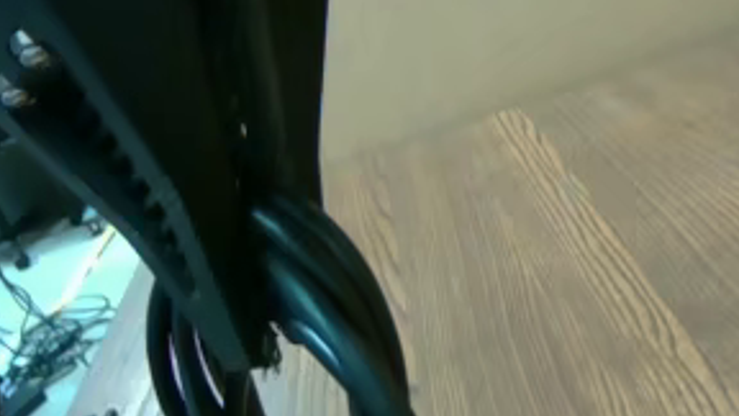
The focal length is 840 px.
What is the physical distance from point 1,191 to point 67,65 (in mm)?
3666

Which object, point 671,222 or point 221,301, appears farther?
point 671,222

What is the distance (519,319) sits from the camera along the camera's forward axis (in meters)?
0.541

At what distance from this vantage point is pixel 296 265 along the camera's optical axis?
5.26 inches

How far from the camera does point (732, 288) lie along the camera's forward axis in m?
0.490

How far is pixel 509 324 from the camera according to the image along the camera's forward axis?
53.9 centimetres

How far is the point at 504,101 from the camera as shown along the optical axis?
92.7cm

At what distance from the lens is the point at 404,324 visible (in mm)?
584

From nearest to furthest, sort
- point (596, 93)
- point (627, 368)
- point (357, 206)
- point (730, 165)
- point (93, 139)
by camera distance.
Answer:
point (93, 139), point (627, 368), point (730, 165), point (357, 206), point (596, 93)

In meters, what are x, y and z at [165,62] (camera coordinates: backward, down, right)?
(-0.126, -0.021, -0.029)

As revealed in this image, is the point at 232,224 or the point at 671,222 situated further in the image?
the point at 671,222

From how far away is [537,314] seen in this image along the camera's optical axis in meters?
0.537

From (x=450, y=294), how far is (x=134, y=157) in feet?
1.590

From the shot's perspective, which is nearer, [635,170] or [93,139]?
[93,139]

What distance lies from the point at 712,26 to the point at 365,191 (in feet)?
1.423

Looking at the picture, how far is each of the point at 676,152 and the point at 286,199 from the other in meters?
0.616

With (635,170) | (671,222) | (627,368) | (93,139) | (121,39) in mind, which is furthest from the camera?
(635,170)

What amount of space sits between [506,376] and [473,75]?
49.1cm

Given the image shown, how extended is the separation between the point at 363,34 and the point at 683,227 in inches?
17.29

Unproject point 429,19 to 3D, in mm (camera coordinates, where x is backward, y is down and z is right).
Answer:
(-890, -200, 67)

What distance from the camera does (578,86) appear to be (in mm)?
921

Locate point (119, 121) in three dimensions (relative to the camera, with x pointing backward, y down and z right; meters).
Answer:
(-0.126, -0.012, -0.036)

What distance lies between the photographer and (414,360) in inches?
21.27
